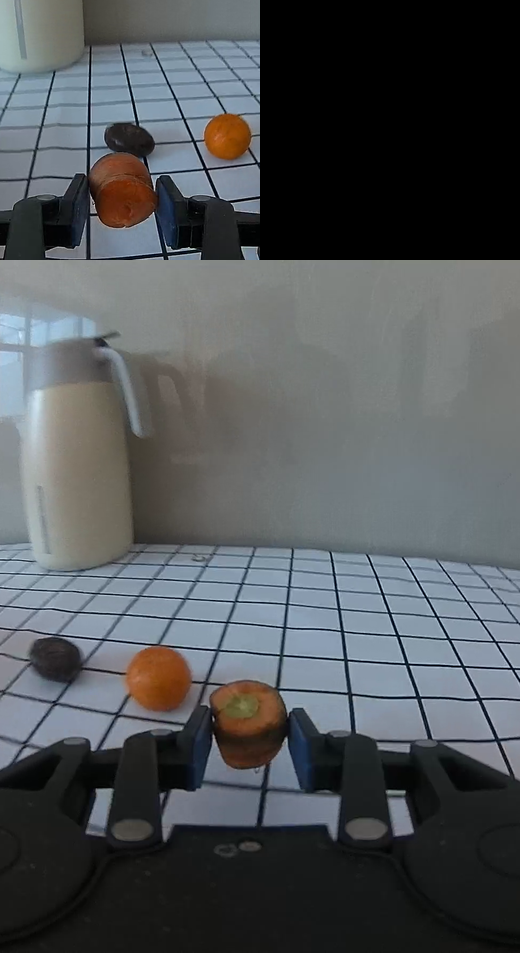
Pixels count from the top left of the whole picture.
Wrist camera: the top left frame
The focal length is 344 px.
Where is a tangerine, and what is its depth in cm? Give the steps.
Position in the image: (228, 136)
Opposite edges: (227, 113), (227, 160)
Apparent span = 160 − 113 = 47 px
True span ≈ 3.8 cm
Distance = focal length × true span / apparent span = 344 × 3.8 / 47 = 27.8 cm
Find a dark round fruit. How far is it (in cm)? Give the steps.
Position in the image: (129, 140)
Opposite edges: (104, 132), (155, 145)
Apparent span = √((155 − 104)² + (145 − 132)²) = 53 px
True span ≈ 4.2 cm
Distance = focal length × true span / apparent span = 344 × 4.2 / 53 = 27.3 cm
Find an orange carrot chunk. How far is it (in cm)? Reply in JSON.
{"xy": [124, 191], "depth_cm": 13.2}
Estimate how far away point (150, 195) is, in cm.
13.3
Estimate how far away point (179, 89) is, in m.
0.398
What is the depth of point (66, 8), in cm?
42.6
